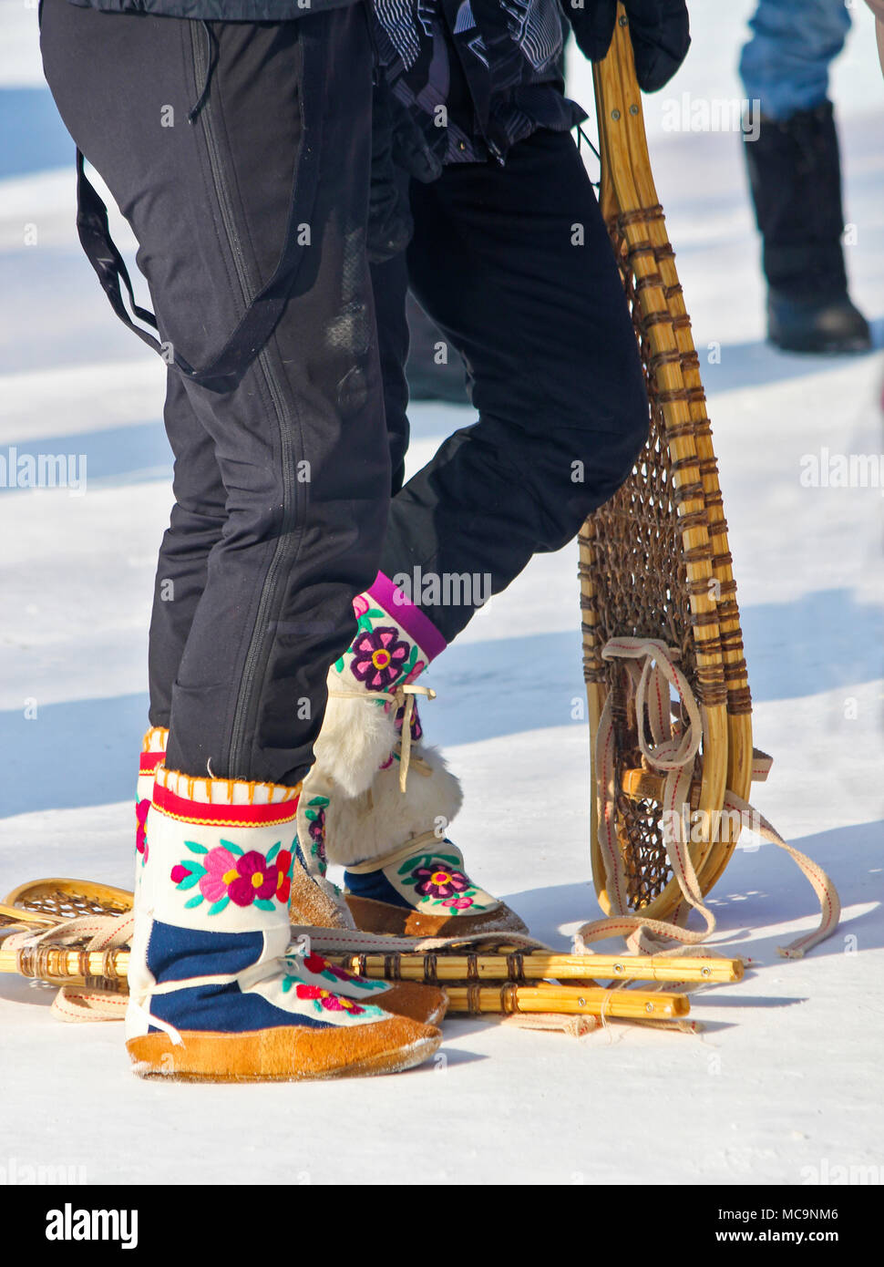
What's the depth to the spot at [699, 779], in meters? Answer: 2.56 metres
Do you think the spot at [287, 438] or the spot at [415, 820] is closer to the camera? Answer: The spot at [287, 438]
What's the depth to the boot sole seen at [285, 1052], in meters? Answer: 2.06 metres
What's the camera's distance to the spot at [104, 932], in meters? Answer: 2.32 metres
